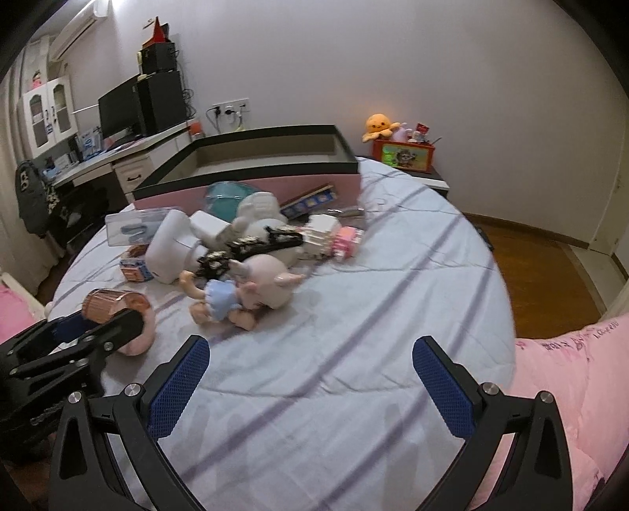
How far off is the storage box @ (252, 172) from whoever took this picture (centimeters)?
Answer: It's about 24 cm away.
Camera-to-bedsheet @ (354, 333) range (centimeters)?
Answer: I'd say 15 cm.
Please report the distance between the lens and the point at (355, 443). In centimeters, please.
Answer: Roughly 10 cm.
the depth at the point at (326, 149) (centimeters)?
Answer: The camera is 42 cm from the point at (326, 149).
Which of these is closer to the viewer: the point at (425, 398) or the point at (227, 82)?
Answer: The nearer one is the point at (425, 398).
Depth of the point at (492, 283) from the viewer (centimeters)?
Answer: I'd say 18 cm.
